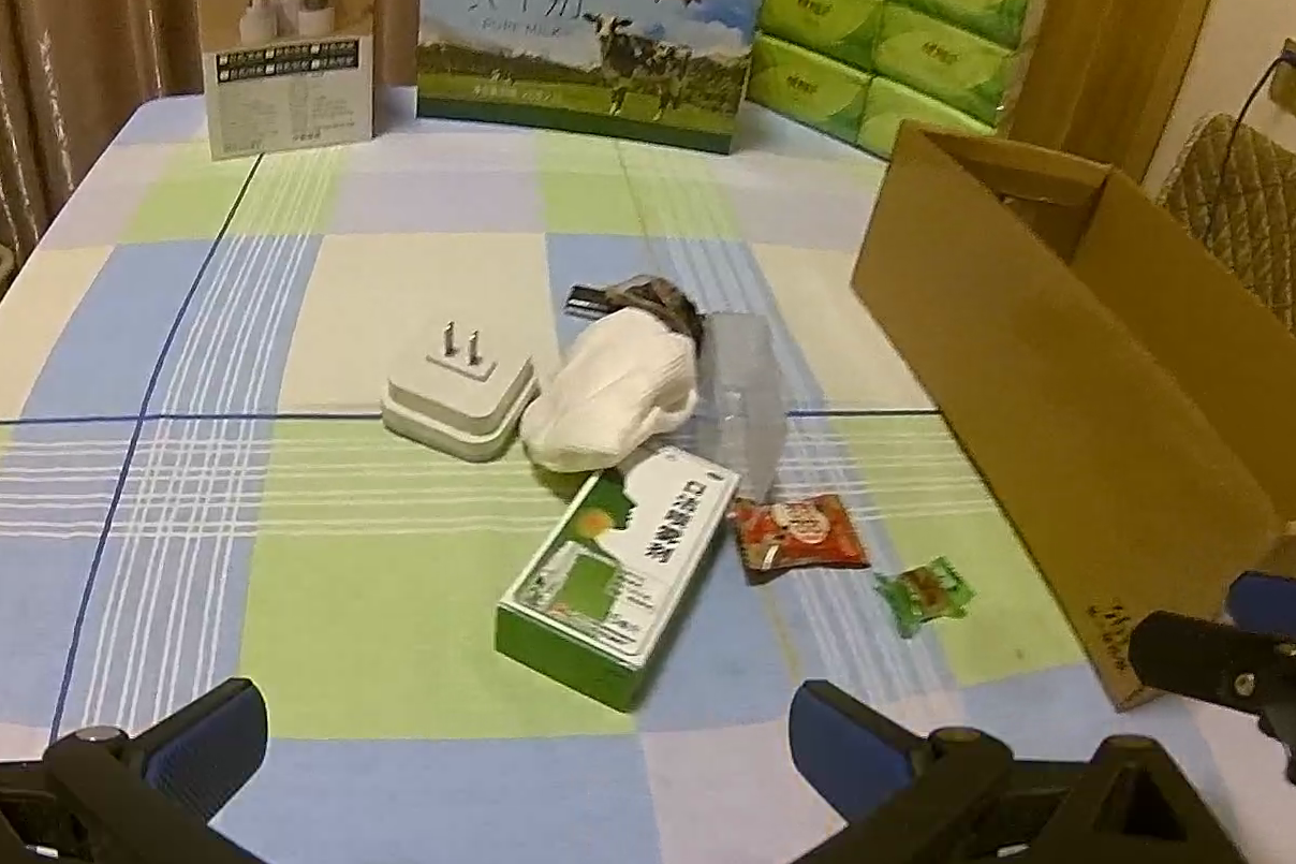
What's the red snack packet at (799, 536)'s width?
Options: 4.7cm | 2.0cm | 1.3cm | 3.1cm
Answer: 3.1cm
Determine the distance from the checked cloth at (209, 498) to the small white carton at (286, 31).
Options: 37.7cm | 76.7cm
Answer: 37.7cm
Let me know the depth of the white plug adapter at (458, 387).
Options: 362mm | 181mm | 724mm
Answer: 362mm
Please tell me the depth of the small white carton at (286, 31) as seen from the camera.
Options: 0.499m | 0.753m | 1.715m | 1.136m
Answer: 0.499m
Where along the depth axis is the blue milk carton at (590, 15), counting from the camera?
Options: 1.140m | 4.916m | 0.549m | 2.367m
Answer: 0.549m
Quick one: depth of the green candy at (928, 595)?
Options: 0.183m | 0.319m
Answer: 0.319m
